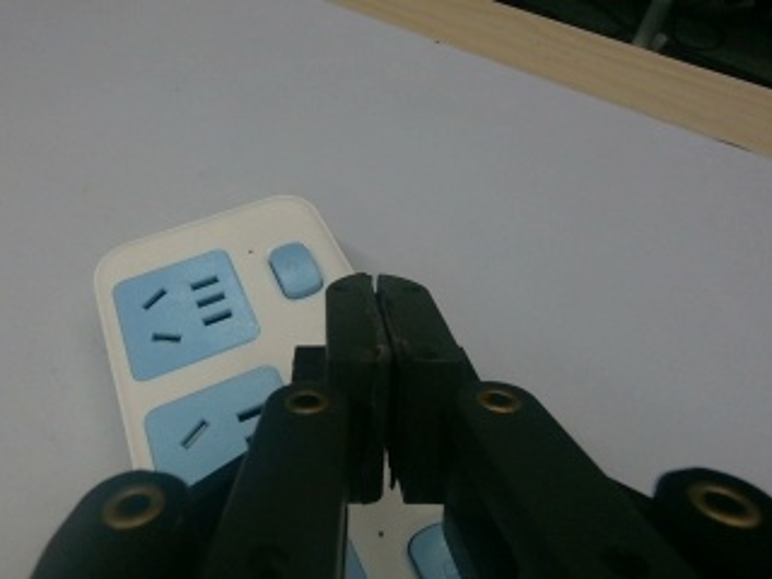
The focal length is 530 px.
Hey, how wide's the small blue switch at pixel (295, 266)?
~0.5 inches
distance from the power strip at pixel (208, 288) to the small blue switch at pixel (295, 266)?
~1.0 inches
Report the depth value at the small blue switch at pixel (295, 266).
~5.8 inches
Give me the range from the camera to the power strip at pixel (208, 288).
~5.8 inches
